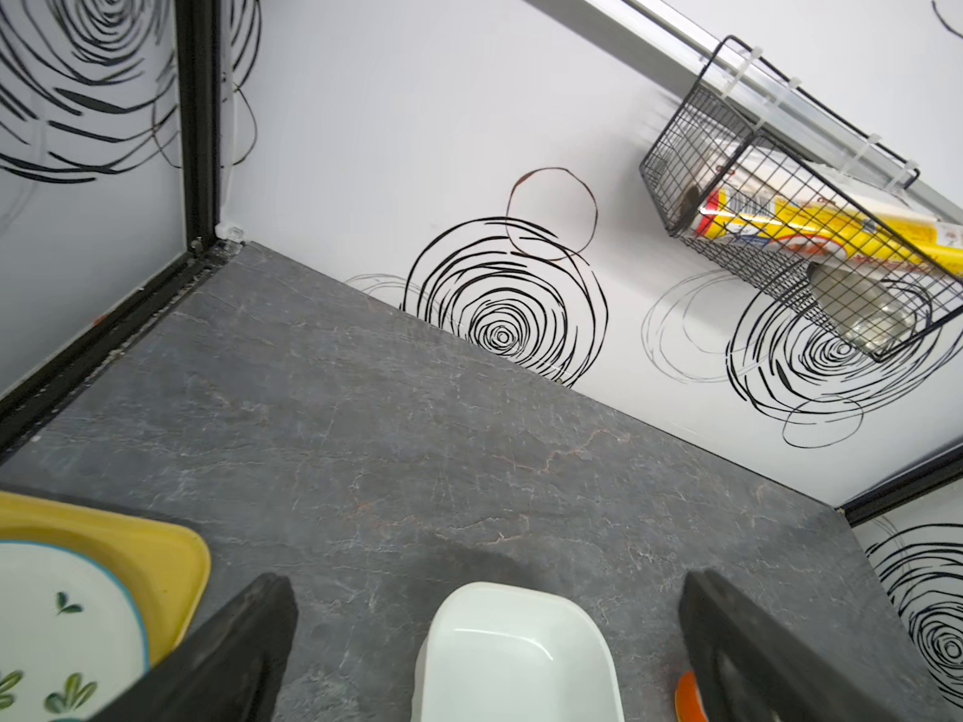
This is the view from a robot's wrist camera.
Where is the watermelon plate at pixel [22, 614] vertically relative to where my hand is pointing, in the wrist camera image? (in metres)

0.168m down

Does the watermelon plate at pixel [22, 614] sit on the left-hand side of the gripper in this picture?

yes

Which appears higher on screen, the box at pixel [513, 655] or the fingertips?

the fingertips

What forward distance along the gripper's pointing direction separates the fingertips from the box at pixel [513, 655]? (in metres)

0.158m

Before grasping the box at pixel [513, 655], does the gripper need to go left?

no

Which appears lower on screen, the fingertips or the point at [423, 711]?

the point at [423, 711]

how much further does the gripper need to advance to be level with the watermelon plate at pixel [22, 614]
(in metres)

0.102m

